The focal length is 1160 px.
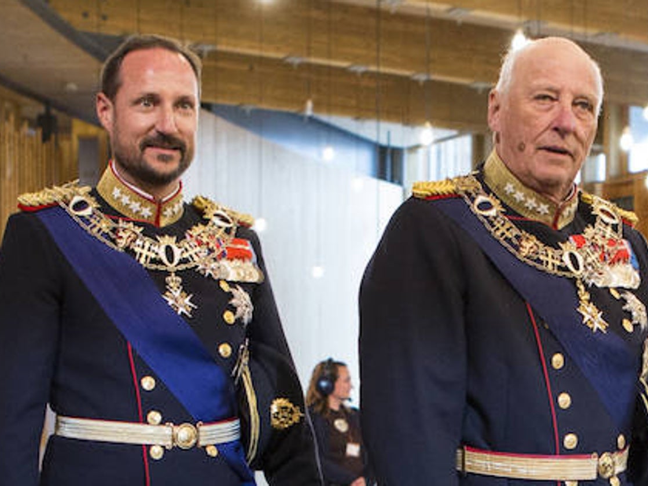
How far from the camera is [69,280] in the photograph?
2.18 meters

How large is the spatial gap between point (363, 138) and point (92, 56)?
2123 mm

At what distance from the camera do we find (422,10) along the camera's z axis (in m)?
7.92

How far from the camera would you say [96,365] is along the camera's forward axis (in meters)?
2.13

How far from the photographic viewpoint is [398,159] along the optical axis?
7.12 metres

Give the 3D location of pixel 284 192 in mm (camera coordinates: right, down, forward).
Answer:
(-283, -362, 8251)

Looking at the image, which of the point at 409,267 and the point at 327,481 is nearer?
the point at 409,267

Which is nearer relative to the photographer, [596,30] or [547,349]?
[547,349]

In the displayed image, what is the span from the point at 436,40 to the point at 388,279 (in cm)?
639

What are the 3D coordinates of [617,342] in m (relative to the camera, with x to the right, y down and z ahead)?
(0.53, 0.18, 2.08)

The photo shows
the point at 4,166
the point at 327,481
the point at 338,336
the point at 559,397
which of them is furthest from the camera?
the point at 4,166

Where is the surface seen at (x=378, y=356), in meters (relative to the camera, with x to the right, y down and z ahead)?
(0.10, 0.20, 2.01)

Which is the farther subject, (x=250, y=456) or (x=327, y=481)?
(x=327, y=481)

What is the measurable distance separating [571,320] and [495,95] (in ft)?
1.50

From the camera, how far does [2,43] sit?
25.9 ft

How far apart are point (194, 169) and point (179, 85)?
5.56 metres

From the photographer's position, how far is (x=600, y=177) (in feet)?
18.2

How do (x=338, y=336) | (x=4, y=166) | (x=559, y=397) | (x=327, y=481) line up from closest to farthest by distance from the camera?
(x=559, y=397) → (x=327, y=481) → (x=338, y=336) → (x=4, y=166)

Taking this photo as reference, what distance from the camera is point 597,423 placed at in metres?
2.03

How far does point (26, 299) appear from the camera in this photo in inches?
84.1

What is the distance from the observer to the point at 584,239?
7.37ft

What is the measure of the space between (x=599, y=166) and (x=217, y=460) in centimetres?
359

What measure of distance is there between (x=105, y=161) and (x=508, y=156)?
816 cm
